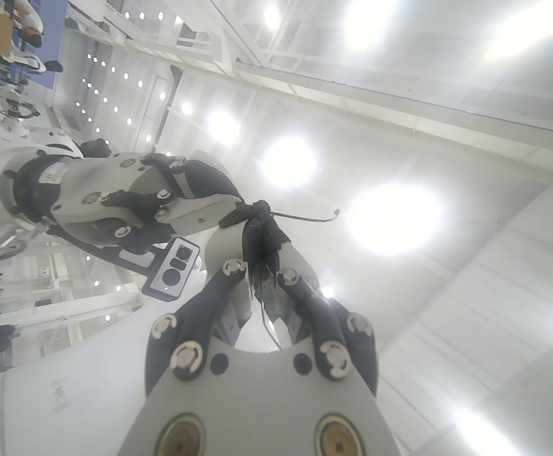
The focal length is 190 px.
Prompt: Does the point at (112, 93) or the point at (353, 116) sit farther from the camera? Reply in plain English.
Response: My answer is the point at (112, 93).

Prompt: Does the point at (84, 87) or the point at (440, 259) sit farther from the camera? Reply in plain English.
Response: My answer is the point at (84, 87).

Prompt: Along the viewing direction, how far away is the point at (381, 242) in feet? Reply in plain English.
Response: Estimated at 6.6 ft.

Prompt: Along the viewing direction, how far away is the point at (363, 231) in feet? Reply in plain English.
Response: It's roughly 6.8 ft from the lens.

